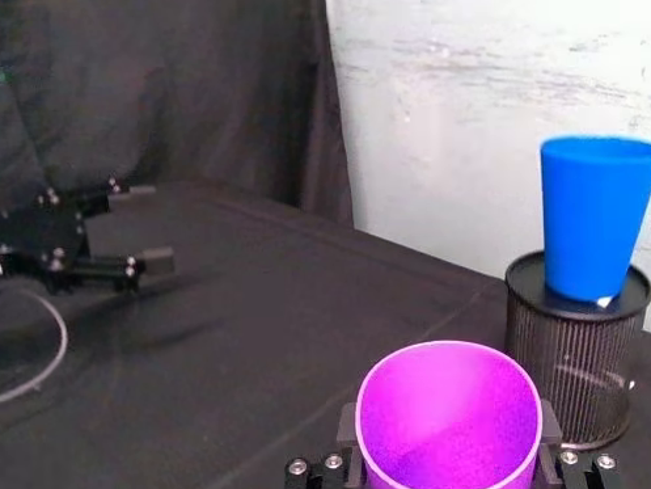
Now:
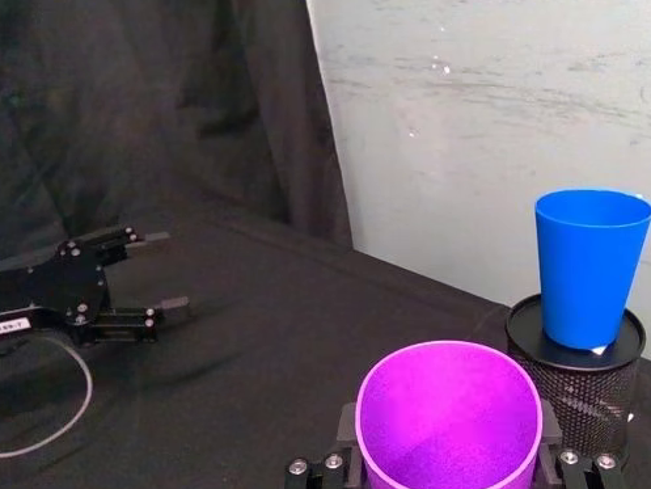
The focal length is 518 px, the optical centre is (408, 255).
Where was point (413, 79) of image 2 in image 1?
[411, 62]
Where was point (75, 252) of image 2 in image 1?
[53, 199]
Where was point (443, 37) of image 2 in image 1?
[443, 18]
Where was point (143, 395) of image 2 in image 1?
[123, 356]
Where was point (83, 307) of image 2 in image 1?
[59, 251]
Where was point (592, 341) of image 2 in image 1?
[597, 291]
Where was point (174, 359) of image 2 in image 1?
[157, 324]
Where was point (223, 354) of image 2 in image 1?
[208, 320]
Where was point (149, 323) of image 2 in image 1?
[130, 272]
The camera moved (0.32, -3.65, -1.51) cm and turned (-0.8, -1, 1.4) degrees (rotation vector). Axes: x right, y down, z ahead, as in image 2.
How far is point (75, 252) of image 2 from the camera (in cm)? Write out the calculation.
In image 1: (53, 199)
Lens distortion: small
Corrected for the turn = (53, 199) rotated by (0.8, 1, -1.4) degrees = (64, 201)
Parallax in y = 201 - 252 = -51 px
Pixels from centre = 201 - 255 = -54 px
Depth = (focal length * move down - pixels from centre * move ahead) / parallax = (518 * (-3.65) - (-54) * (-1.51)) / (-51) = (-1890.7 - 81.54) / (-51) = -1972.24 / (-51) = 38.7 cm
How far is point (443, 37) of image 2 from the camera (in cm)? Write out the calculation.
In image 1: (443, 18)
Lens distortion: small
Corrected for the turn = (443, 18) rotated by (0.8, 1, -1.4) degrees = (446, 8)
Parallax in y = 8 - 37 = -29 px
Pixels from centre = 8 - 255 = -247 px
Depth = (focal length * move down - pixels from centre * move ahead) / parallax = (518 * (-3.65) - (-247) * (-1.51)) / (-29) = (-1890.7 - 372.97) / (-29) = -2263.67 / (-29) = 78.1 cm
